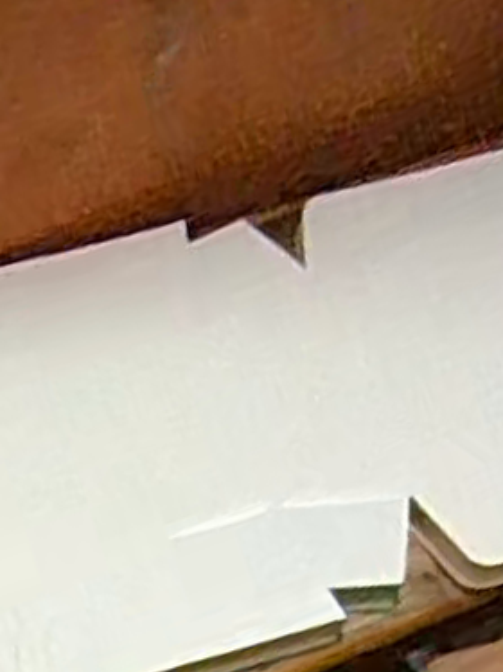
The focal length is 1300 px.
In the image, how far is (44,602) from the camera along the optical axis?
42.5 centimetres

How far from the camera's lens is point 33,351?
19.42 inches

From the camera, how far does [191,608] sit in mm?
423

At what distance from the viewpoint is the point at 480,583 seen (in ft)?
1.41

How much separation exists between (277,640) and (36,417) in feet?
0.43

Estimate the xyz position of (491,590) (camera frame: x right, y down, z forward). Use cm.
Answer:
(8.1, 8.5, 42.9)

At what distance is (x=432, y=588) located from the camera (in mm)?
434

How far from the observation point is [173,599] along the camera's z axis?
0.43 metres

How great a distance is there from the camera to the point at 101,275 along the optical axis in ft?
1.67

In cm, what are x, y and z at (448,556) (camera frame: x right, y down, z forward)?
(6.7, 7.4, 43.4)

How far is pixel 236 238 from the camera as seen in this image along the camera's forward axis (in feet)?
1.68

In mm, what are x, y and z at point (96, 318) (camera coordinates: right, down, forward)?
(-60, -6, 503)

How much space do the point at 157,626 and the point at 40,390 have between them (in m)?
0.11

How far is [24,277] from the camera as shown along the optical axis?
19.96 inches
